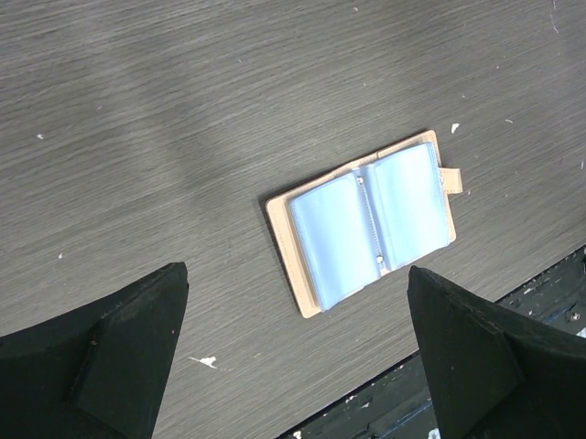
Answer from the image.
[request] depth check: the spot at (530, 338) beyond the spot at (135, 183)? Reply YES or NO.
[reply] NO.
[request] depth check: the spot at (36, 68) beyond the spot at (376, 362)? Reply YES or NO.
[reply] NO.
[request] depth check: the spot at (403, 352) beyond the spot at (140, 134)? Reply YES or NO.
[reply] YES.
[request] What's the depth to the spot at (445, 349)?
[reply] It's 0.106m away.
